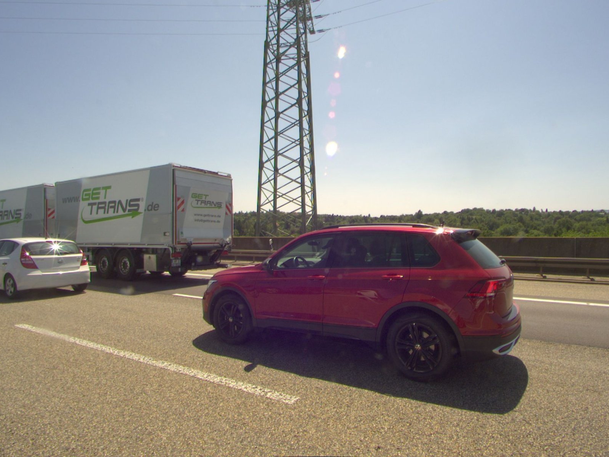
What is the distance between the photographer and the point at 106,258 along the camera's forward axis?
45.2 feet

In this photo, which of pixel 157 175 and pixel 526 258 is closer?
pixel 157 175

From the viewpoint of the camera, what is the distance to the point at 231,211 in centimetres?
1350

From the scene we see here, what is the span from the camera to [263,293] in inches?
194

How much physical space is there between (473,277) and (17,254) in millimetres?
10482

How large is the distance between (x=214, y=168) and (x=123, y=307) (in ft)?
19.6

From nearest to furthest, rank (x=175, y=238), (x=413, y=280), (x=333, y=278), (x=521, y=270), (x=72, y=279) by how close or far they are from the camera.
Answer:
(x=413, y=280)
(x=333, y=278)
(x=72, y=279)
(x=175, y=238)
(x=521, y=270)

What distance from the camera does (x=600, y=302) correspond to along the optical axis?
8.53m

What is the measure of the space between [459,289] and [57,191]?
16378 millimetres

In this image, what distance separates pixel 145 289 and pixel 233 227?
12.6ft

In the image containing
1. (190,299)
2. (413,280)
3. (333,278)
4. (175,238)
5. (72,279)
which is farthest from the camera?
(175,238)

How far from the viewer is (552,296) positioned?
9333 mm

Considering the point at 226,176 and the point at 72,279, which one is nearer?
the point at 72,279

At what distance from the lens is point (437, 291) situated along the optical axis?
3750 mm

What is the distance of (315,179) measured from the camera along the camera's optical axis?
52303mm

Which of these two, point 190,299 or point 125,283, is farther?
point 125,283

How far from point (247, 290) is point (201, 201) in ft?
26.1

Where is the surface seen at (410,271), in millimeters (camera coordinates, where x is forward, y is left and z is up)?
(3955, -1138, -444)

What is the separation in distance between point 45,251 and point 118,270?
12.6 feet

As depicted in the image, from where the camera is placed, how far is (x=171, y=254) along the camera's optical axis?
12.5 meters

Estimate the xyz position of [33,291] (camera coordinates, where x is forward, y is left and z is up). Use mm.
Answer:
(10432, 7424, -1673)

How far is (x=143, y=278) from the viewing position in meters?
13.6

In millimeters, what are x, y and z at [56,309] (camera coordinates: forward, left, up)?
(7973, 5209, -1634)
